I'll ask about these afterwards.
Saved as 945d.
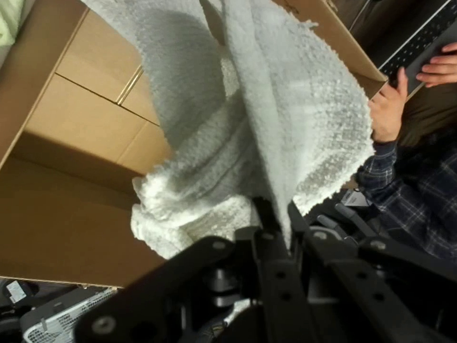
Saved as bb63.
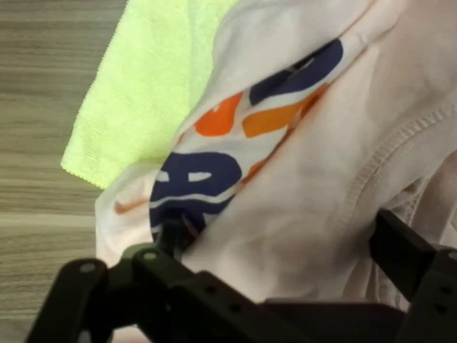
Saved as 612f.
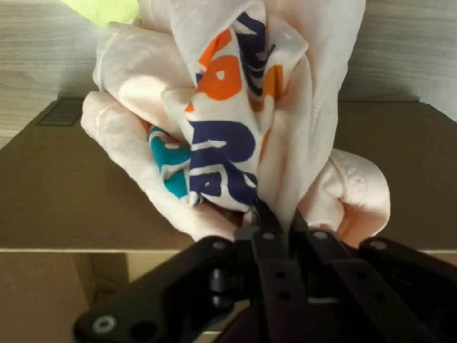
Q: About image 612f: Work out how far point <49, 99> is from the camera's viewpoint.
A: 16.7 inches
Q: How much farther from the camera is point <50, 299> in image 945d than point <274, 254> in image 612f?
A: 69.5 inches
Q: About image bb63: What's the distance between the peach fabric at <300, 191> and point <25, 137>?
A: 7.3 inches
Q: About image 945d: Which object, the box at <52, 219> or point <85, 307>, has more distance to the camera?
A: point <85, 307>
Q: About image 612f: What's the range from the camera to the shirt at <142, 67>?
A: 8.1 inches
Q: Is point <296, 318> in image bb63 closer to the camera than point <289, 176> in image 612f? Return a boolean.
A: true
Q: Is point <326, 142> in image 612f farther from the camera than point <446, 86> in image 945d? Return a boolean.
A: false
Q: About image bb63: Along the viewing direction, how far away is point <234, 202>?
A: 5.9 inches
